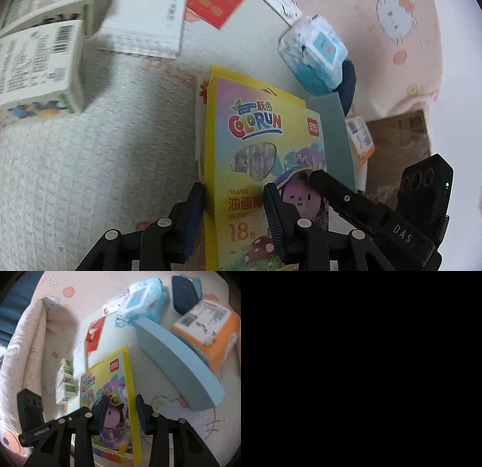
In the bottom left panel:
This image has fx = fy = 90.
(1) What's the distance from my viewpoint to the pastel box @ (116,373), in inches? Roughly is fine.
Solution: approx. 5 inches
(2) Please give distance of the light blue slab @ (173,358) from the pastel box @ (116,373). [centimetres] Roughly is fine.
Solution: approx. 8 centimetres
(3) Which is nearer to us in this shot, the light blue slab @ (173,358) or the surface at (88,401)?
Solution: the light blue slab @ (173,358)
